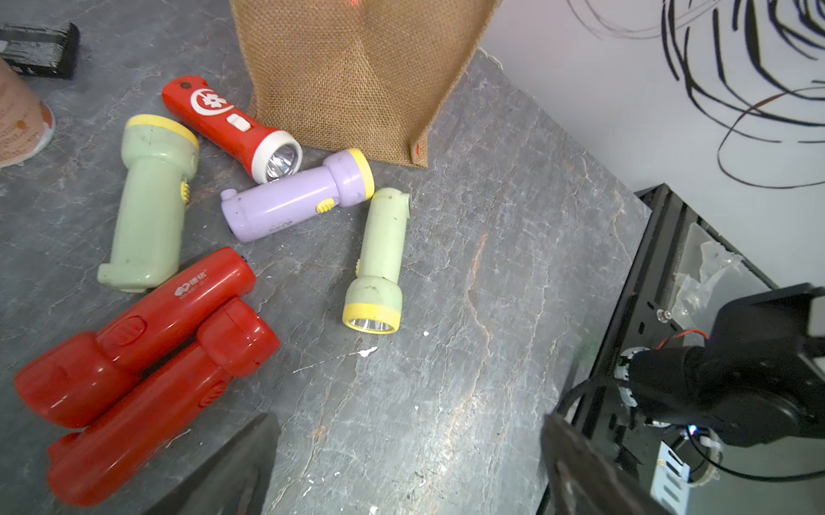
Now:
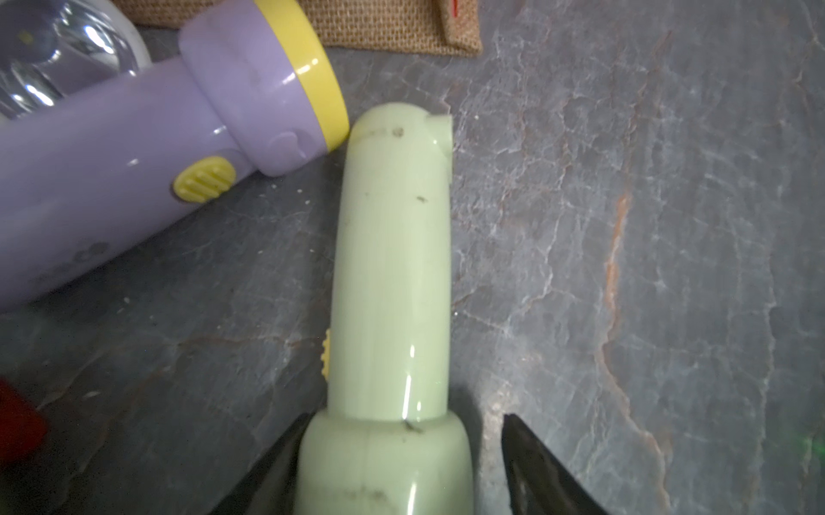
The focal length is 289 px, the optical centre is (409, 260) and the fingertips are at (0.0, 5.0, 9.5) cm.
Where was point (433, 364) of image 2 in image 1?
[397, 269]
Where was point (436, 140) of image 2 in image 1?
[403, 201]
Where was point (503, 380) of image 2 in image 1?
[425, 297]
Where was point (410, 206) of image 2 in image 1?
[391, 220]
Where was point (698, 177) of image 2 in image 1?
[519, 229]
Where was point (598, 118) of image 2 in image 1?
[477, 200]
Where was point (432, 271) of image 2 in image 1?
[399, 242]
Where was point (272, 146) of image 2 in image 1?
[350, 197]
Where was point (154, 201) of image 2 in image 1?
[310, 209]
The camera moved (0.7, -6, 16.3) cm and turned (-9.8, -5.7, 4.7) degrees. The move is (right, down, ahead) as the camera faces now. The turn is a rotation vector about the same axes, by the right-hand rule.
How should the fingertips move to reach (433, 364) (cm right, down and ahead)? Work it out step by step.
Same point in image 1: (397, 269)
Lens distortion: small
With the camera's turn undone = (397, 269) rotated by (9.8, 5.7, -4.7) degrees = (425, 219)
Disparity in y = 219 - 364 = -145 px
Pixels from centre = 219 - 260 = -41 px
Depth = (focal length × move down - pixels from centre × move ahead) / disparity = (289 × (-6) - (-41) × 16.3) / (-145) = (-1734 - (-668.3)) / (-145) = -1065.7 / (-145) = 7.3 cm
Right of the camera = (x - centre x) × depth / focal length = (433 - 409) × 7.3 / 289 = 0.6 cm
Down from the camera = (y - centre y) × depth / focal length = (364 - 260) × 7.3 / 289 = 2.6 cm
Offset = (right, down, depth) - fingertips = (0.6, 2.6, 7.3) - (0.0, 5.0, 9.5) = (0.6, -2.4, -2.2) cm
Would the fingertips close on that exact spot? no
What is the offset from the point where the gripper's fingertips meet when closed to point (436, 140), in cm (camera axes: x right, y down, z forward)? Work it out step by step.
Same point in image 1: (403, 201)
Lens distortion: small, but non-square pixels can throw off triangulation
Depth ≈ 8.9 cm
Right of the camera ≈ 0.8 cm
Down from the camera ≈ -3.5 cm
Offset = (right, down, depth) - fingertips = (0.8, -3.5, 8.9) - (0.0, 5.0, 9.5) = (0.8, -8.5, -0.6) cm
Would the fingertips close on that exact spot? no
